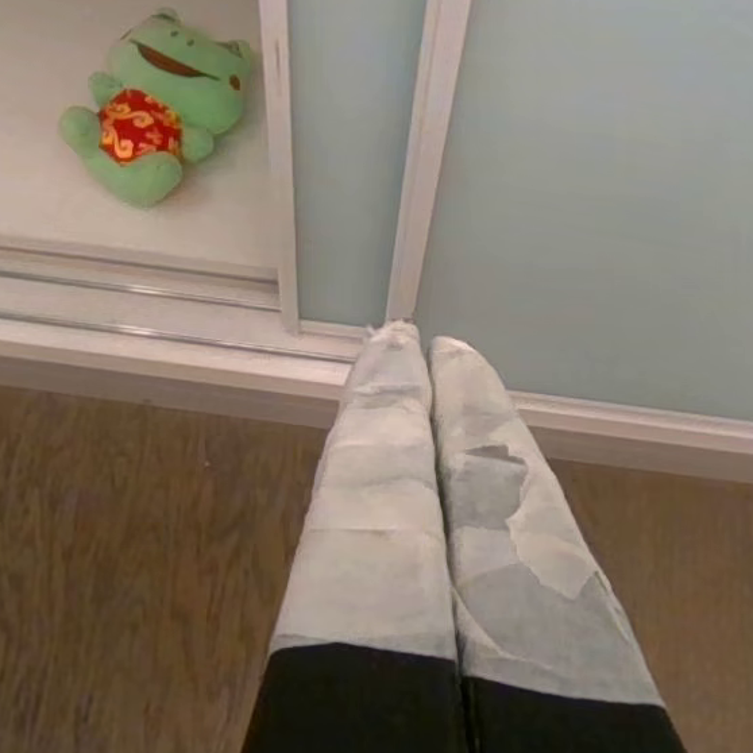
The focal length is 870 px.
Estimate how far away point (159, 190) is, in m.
0.728
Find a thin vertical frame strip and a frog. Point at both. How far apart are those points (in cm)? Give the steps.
Thin vertical frame strip: pixel (423, 192), depth ≈ 49.5 cm
Frog: pixel (170, 84), depth ≈ 73.2 cm
Gap in the image plane ≈ 24.2 cm
Depth gap = 73.2 − 49.5 = 23.7 cm
Distance = √(gap in the image plane² + depth gap²) = √(24.2² + 23.7²) = 33.9 cm
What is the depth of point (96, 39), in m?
0.850
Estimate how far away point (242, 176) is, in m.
0.785
